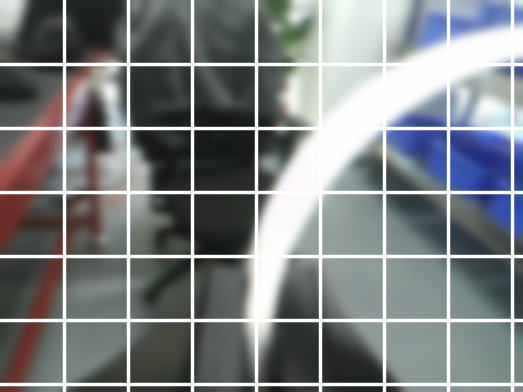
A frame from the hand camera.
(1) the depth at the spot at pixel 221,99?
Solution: about 1.51 meters
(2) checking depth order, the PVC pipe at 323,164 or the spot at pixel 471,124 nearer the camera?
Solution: the PVC pipe at 323,164
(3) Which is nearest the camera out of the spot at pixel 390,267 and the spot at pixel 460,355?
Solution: the spot at pixel 460,355
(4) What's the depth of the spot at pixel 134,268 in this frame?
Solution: about 1.61 meters
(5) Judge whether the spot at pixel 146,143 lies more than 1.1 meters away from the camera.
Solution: yes
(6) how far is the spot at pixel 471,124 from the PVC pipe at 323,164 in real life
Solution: about 2.78 meters
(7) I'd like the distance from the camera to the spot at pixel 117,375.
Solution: about 0.06 meters
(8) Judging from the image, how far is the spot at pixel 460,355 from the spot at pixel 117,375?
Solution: about 1.62 meters
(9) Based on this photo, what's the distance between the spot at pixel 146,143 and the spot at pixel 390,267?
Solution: about 1.16 meters
